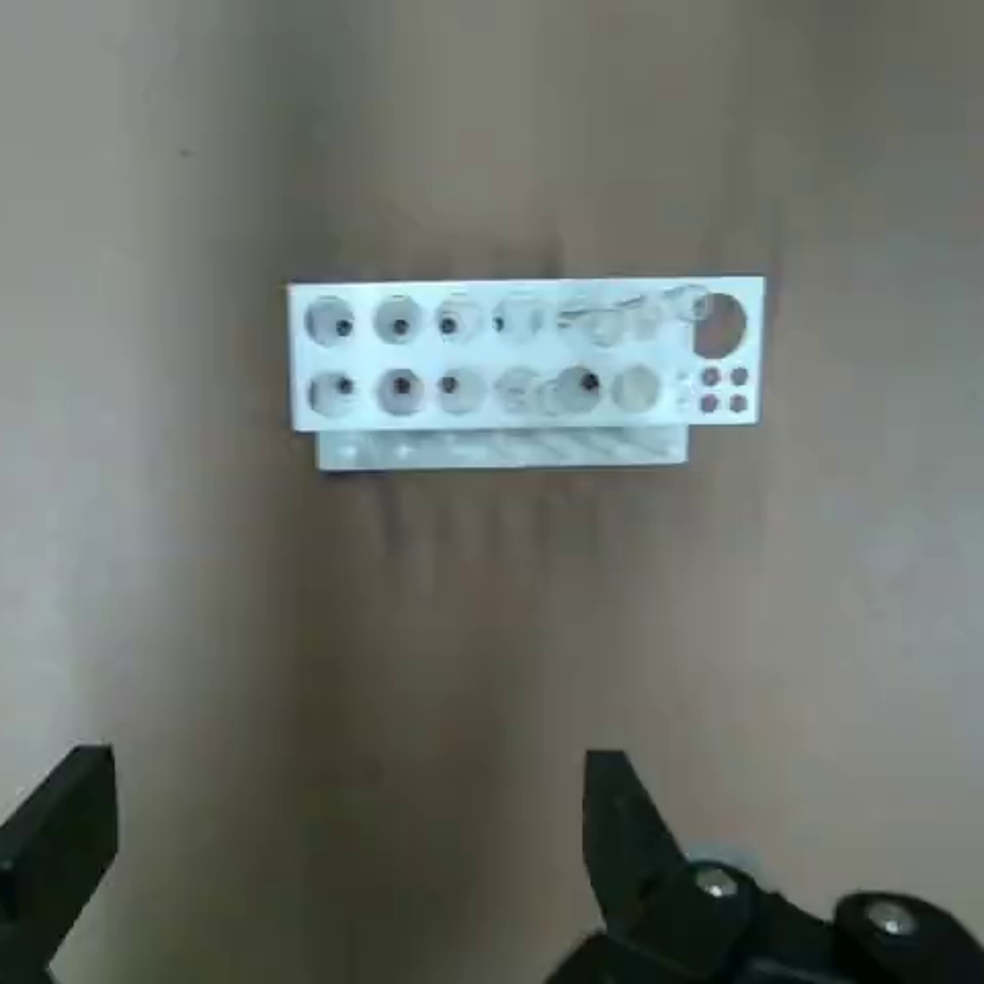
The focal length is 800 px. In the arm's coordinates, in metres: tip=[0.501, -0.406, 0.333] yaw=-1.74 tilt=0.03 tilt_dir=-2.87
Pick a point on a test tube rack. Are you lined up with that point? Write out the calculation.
Test tube rack: pixel (527, 355)
Where the gripper would land: (385, 501)
Offset right in the picture ≈ 0.070 m
Offset up in the picture ≈ 0.085 m
Picture right, in the arm's axes = (cos(yaw), sin(yaw)) = (cos(-1.74), sin(-1.74)) = (-0.168, -0.986)
Picture up, in the arm's axes = (-sin(yaw), cos(yaw)) = (0.986, -0.168)
Move = offset right × picture right + offset up × picture up = 0.070 × (-0.168, -0.986) + 0.085 × (0.986, -0.168) = (0.072, -0.083) m
New position = tip + move = (0.501, -0.406) + (0.072, -0.083) = (0.573, -0.489) m
Distance to move = √(0.072² + (-0.083)²) = 0.110 m
Lined up (within 0.02 m)? 0.110 ≥ 0.02, so no
